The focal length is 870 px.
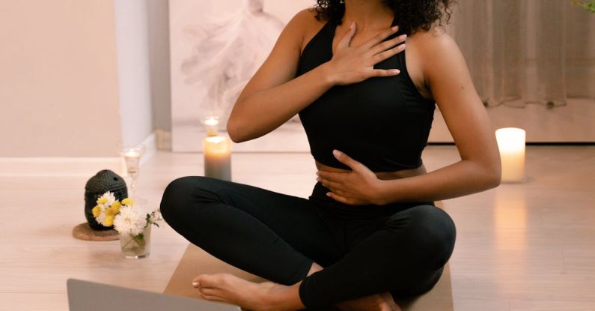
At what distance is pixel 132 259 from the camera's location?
2.44 meters

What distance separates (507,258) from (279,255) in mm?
772

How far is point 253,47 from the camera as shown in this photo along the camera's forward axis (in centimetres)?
360

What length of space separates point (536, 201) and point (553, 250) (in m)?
0.50

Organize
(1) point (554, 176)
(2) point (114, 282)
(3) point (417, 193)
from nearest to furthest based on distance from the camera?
1. (3) point (417, 193)
2. (2) point (114, 282)
3. (1) point (554, 176)

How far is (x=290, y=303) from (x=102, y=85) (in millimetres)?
1719

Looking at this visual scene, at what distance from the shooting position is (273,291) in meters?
1.91

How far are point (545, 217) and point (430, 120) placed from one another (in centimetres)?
102

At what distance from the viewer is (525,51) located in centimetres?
362

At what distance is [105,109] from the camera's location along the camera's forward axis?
11.0ft

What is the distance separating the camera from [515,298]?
2.12 metres

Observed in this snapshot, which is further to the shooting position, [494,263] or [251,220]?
[494,263]

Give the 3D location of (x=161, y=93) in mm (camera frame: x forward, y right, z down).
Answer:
(3816, -596, -272)

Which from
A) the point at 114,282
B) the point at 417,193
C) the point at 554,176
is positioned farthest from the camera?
the point at 554,176

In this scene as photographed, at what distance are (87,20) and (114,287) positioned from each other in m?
2.12

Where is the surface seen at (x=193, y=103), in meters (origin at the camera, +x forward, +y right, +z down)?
(3.66, -0.44, -0.22)

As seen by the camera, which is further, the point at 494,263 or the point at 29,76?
the point at 29,76

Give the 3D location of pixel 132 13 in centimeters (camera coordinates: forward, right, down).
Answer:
(348, -66, -57)

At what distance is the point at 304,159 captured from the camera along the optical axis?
3.59 meters

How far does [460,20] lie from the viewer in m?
3.60

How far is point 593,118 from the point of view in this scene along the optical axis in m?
3.69

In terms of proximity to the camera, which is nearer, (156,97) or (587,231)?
(587,231)

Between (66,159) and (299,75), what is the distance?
5.34 ft
